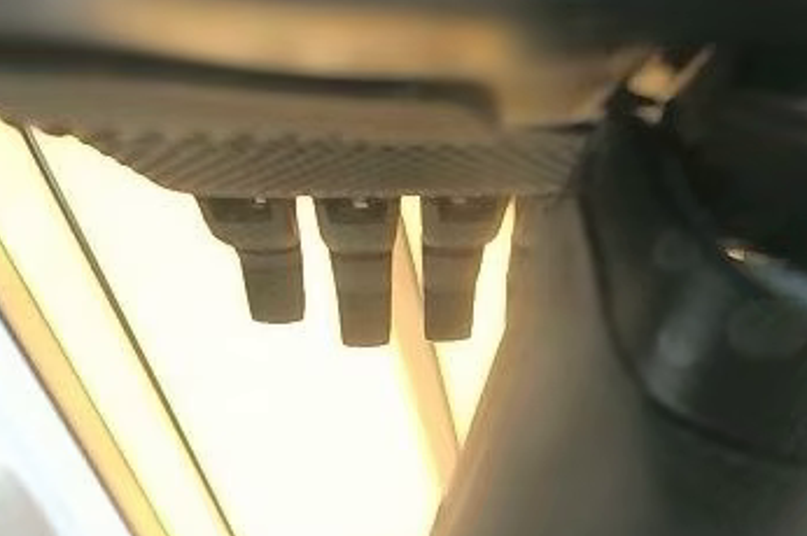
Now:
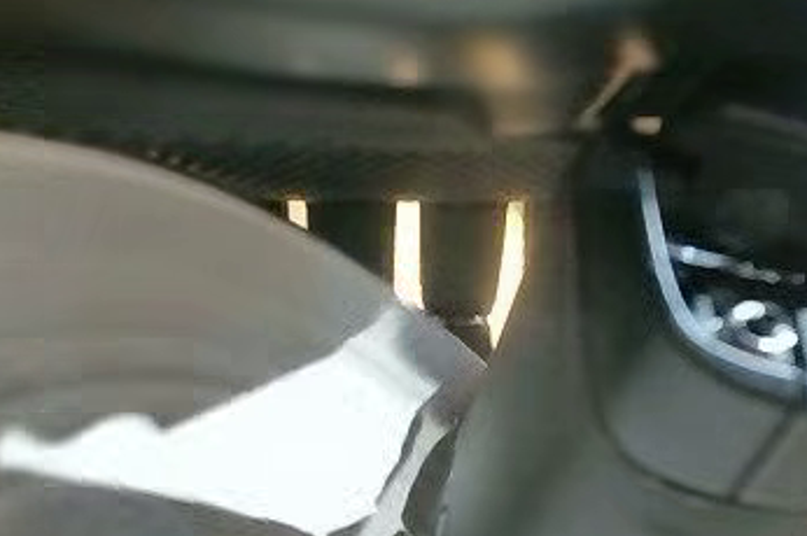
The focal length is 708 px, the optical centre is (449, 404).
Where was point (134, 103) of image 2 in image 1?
on the gripper
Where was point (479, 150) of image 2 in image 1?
on the gripper
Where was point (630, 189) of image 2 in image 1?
on the gripper
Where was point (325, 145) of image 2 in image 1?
on the gripper
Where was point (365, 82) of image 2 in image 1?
on the gripper
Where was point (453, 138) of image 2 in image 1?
on the gripper
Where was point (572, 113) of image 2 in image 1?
on the gripper
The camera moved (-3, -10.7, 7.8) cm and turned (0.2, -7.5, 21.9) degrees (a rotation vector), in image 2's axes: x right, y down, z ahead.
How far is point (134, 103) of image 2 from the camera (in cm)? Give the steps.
Match in image 1: it moves with the camera, so can't triangulate
Estimated depth ≈ 6.1 cm
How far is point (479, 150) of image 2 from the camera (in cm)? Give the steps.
Match in image 1: it moves with the camera, so can't triangulate
Estimated depth ≈ 6.3 cm
